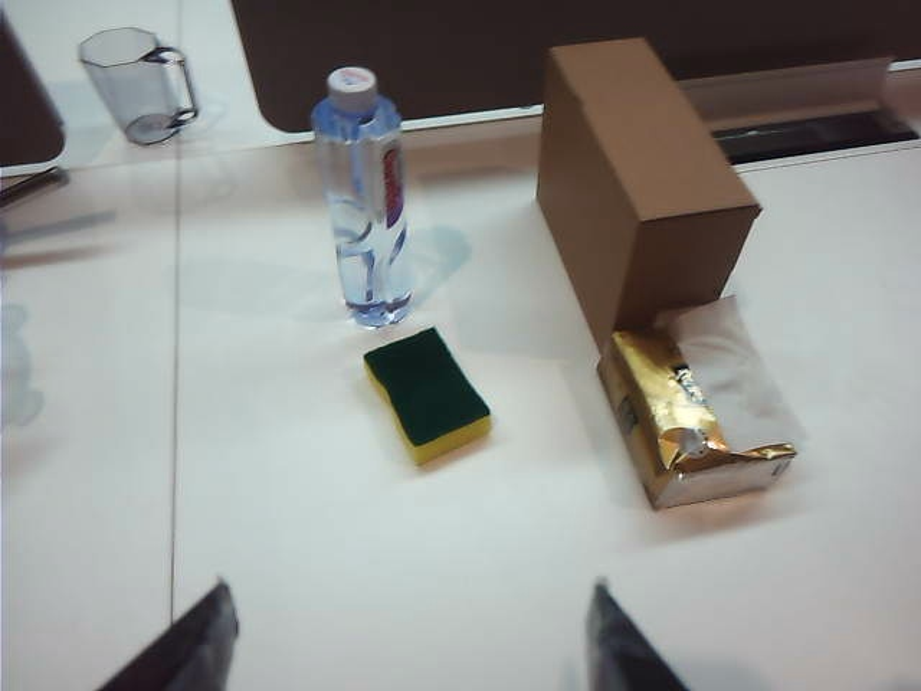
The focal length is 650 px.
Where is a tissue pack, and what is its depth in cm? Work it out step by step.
Position in the image: (685, 461)
Edges: (599, 366), (740, 491)
Size in pixels = √((740 − 599)² + (491 − 366)²) = 188 px
True size ≈ 14.7 cm
Depth = focal length × true size / size in pixels = 650 × 14.7 / 188 = 50.8 cm
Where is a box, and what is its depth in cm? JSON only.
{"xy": [648, 209], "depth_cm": 45.9}
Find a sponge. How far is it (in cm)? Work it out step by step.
Position in the image: (439, 411)
Edges: (400, 340), (458, 446)
Size in pixels = √((458 − 400)² + (446 − 340)²) = 121 px
True size ≈ 10.6 cm
Depth = focal length × true size / size in pixels = 650 × 10.6 / 121 = 56.9 cm
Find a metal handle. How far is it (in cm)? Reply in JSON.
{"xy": [164, 56], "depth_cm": 70.1}
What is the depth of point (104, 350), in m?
0.585
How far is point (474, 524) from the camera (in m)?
0.495
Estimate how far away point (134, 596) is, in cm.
45.7
